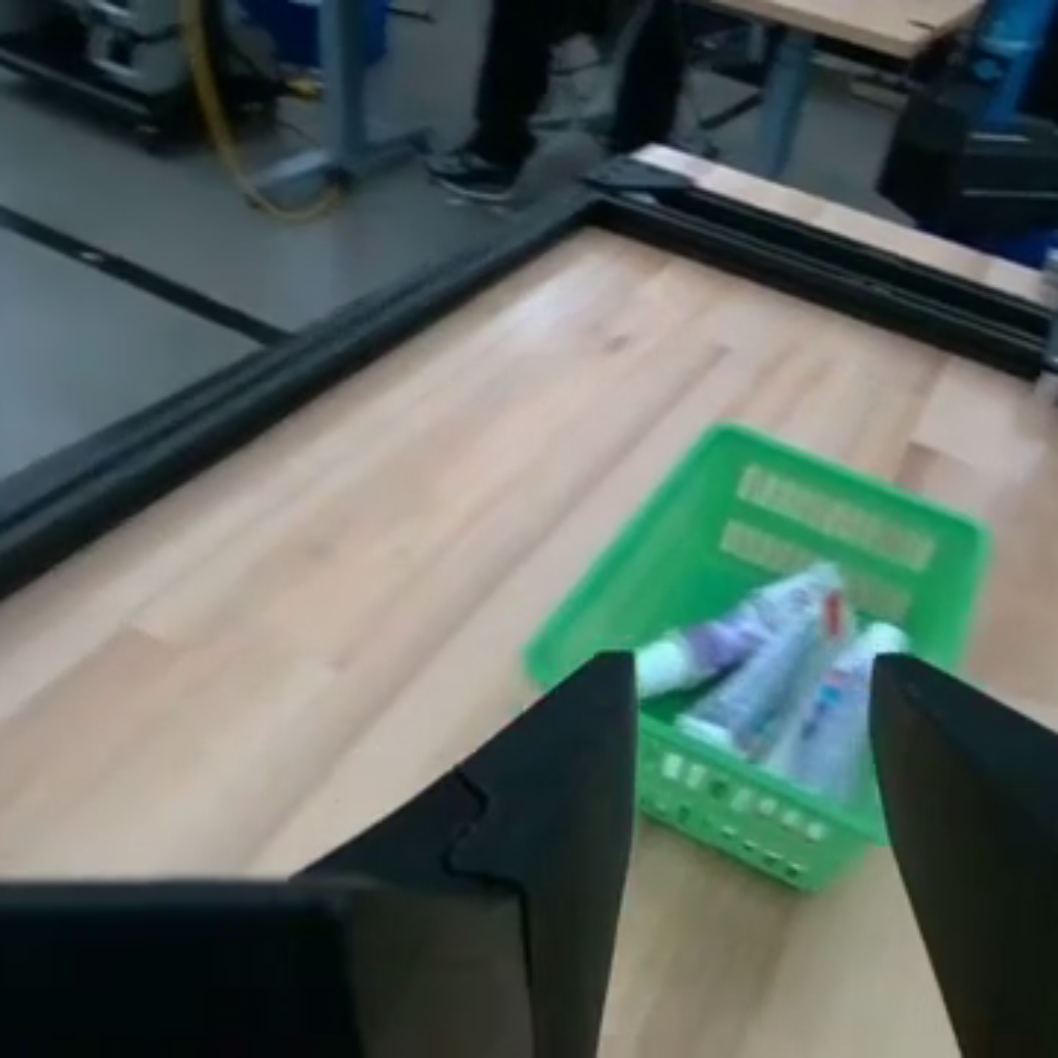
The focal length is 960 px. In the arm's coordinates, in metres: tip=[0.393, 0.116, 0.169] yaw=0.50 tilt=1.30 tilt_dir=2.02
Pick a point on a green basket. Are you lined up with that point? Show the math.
Green basket: at (759, 509)
Spot straight below the gripper: below the picture
Offset right in the picture ≈ 0.046 m
Offset up in the picture ≈ 0.235 m
Picture right, in the arm's axes = (cos(yaw), sin(yaw)) = (cos(0.50), sin(0.50)) = (0.878, 0.479)
Picture up, in the arm's axes = (-sin(yaw), cos(yaw)) = (-0.479, 0.878)
Move = offset right · picture right + offset up · picture up = 0.046 · (0.878, 0.479) + 0.235 · (-0.479, 0.878) = (-0.072, 0.228) m
Goal = tip + move = (0.393, 0.116) + (-0.072, 0.228) = (0.321, 0.344) m
Distance to move = √((-0.072)² + 0.228²) = 0.239 m
Lined up (within 0.02 m)? 0.239 ≥ 0.02, so no
